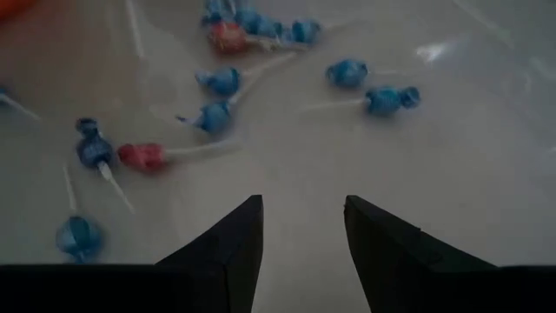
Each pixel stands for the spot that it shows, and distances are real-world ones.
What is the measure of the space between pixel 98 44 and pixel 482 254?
0.359 meters

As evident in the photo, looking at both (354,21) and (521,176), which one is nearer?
(521,176)

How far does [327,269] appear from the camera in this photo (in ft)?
0.537

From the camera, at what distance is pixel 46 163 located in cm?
21.0

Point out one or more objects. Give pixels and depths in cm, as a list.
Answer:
- table (299, 230): 17.6 cm

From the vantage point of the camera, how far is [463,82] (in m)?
0.229

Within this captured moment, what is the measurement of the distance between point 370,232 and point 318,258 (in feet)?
0.303

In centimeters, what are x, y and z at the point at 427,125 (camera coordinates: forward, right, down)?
(20.9, 11.0, -2.4)

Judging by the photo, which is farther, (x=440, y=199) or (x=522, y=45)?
(x=522, y=45)

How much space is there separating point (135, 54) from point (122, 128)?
0.087 metres

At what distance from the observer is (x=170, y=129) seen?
220 millimetres

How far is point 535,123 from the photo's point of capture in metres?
0.205

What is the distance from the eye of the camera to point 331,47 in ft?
0.843

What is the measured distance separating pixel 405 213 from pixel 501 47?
189 millimetres

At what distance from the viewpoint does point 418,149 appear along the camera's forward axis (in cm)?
20.0

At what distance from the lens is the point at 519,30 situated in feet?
0.836

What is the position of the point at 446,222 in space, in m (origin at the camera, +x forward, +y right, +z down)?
(0.173, 0.103, 0.040)

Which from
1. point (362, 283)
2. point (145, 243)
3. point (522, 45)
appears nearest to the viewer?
point (362, 283)
